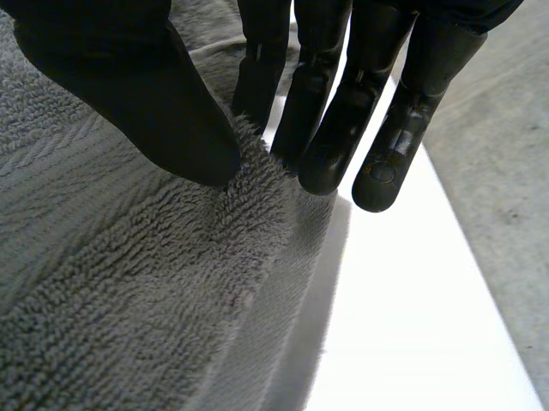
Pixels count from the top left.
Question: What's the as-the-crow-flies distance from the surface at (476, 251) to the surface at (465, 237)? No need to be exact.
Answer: approximately 3 cm

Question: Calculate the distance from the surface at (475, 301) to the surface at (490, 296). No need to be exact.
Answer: approximately 6 cm

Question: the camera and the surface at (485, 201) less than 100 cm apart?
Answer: yep

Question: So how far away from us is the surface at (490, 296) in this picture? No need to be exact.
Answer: approximately 52 cm

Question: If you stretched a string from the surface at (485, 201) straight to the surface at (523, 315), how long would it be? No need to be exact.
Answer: approximately 18 cm

